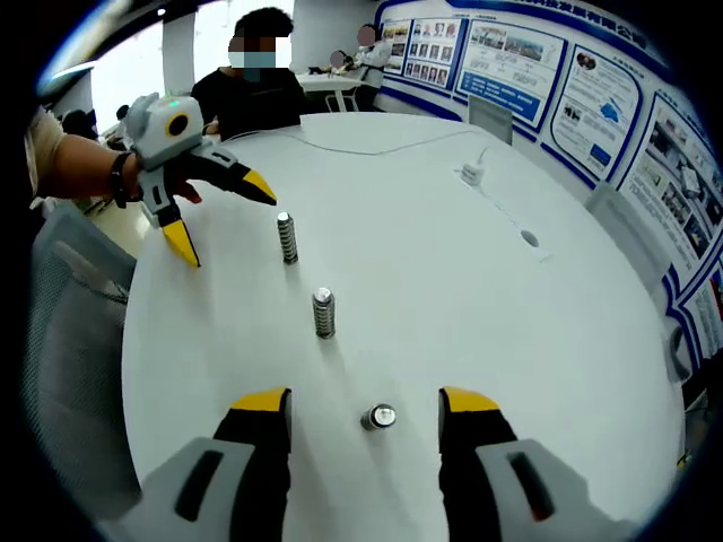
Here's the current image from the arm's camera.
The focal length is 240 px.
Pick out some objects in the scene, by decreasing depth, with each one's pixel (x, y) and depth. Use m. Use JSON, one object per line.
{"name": "gray mesh chair", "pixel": [496, 120], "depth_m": 1.115}
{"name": "white round table", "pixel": [400, 260], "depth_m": 0.262}
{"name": "silver metal cylinder", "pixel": [285, 223], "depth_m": 0.198}
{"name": "silver metal cylinder", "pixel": [323, 302], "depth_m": 0.154}
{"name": "silver metal cylinder", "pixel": [381, 416], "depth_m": 0.114}

